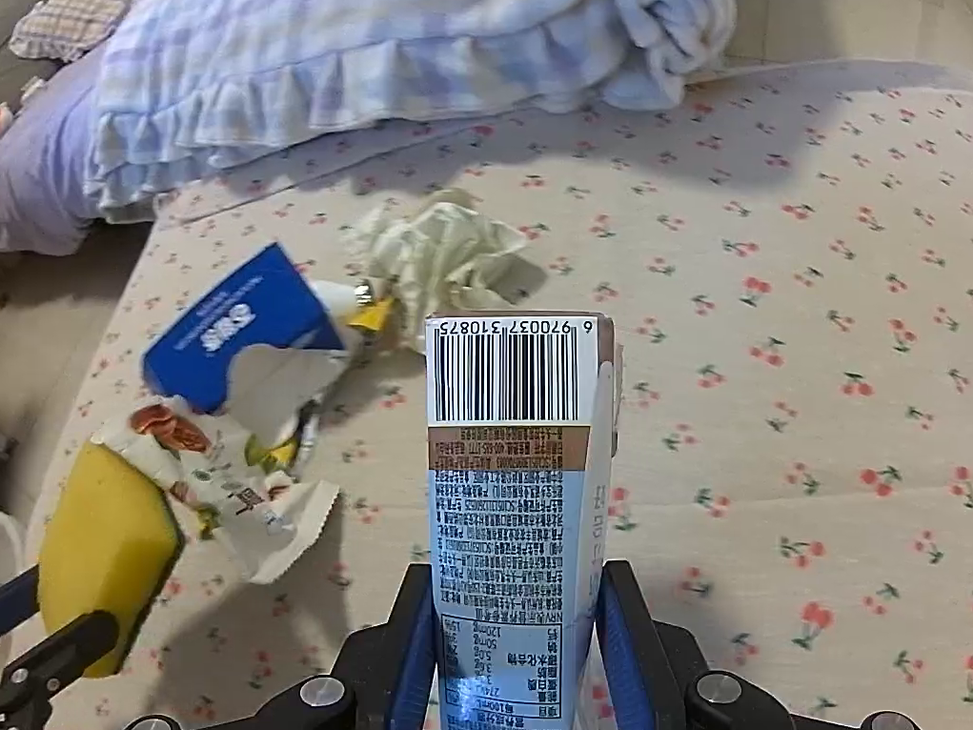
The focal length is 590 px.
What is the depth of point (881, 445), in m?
0.213
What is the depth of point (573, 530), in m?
0.099
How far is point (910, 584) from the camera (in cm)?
18.6
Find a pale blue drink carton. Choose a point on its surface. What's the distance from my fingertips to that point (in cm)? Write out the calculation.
Where the fingertips would meet: pixel (526, 594), depth ≈ 12.9 cm
Pale blue drink carton: pixel (517, 553), depth ≈ 10.0 cm
Forward = object depth − fingertip depth = 10.0 − 12.9 = -2.9 cm
Right of the fingertips ≈ -0.2 cm
Down from the fingertips ≈ -1.6 cm
Straight-line distance = √(forward² + right² + down²) = √((-2.9)² + (-0.2)² + (-1.6)²) = 3.3 cm
